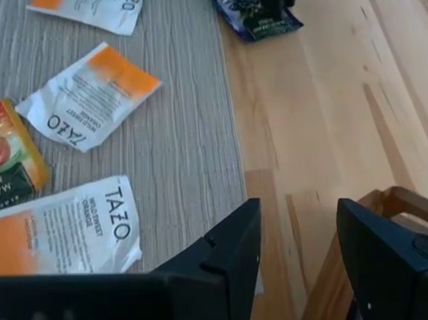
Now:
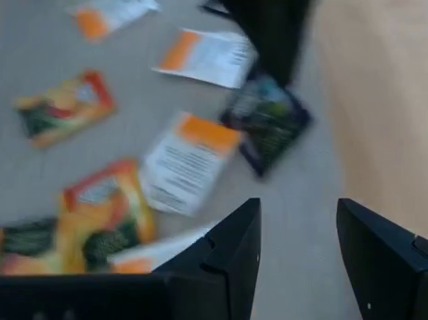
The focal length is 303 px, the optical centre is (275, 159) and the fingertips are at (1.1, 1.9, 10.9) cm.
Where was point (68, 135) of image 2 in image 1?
out of view
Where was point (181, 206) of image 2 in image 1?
[77, 140]
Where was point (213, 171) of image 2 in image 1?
[118, 110]
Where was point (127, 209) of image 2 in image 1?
[7, 155]
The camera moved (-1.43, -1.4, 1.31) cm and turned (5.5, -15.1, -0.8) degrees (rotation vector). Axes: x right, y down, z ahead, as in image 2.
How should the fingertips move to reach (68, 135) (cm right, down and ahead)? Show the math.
Same point in image 1: out of view, so can't triangulate
Depth ≈ 25.9 cm
Right of the camera ≈ -17.9 cm
Down from the camera ≈ -2.0 cm
From the fingertips = (right, down, depth) − fingertips = (-17.9, -2.0, 25.9) − (1.1, 1.9, 10.9) = (-19.0, -3.9, 15.0) cm
Would closing now pinch that exact spot? no
